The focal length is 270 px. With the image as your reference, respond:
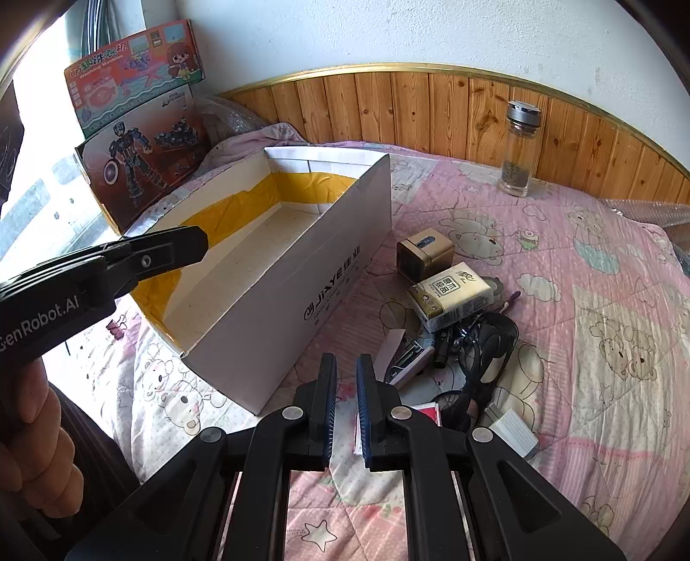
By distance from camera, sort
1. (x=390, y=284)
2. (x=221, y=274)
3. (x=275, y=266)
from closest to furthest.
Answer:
1. (x=275, y=266)
2. (x=390, y=284)
3. (x=221, y=274)

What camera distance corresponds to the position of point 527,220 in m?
0.364

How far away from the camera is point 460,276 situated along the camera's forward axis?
0.252m

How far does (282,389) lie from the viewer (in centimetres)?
24.5

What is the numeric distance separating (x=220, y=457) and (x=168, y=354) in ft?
0.992

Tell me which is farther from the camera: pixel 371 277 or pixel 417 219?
pixel 417 219

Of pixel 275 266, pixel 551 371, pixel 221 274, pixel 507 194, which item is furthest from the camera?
pixel 507 194

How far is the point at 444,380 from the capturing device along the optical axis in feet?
0.747

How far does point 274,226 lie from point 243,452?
0.408m

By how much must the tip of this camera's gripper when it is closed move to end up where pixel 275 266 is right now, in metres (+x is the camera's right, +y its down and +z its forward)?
(-0.051, -0.055, 0.056)

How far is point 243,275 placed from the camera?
360 mm

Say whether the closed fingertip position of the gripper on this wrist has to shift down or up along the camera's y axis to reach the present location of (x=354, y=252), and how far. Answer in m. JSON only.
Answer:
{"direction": "up", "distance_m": 0.080}

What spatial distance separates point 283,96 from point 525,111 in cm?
63.3

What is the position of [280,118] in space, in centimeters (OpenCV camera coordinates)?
(-19.6, -53.1, 66.8)

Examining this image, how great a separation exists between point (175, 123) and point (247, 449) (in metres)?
0.956

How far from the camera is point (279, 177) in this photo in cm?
41.3

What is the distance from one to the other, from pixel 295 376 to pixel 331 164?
28.0cm

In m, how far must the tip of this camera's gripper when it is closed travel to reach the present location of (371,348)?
0.136

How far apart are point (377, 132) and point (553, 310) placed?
57.7 centimetres

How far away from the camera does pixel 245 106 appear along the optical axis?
0.669 m

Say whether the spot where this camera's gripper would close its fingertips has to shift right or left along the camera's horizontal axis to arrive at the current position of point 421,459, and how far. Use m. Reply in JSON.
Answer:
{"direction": "right", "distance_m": 0.019}

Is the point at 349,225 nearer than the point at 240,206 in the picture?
Yes

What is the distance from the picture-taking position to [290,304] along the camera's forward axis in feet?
0.720

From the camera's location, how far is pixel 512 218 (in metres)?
0.370

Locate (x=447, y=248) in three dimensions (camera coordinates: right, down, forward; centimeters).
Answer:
(11.6, -5.0, 28.1)

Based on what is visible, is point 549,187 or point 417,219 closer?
point 417,219

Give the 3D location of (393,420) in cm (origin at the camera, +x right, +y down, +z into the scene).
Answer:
(1.5, 4.0, 7.4)
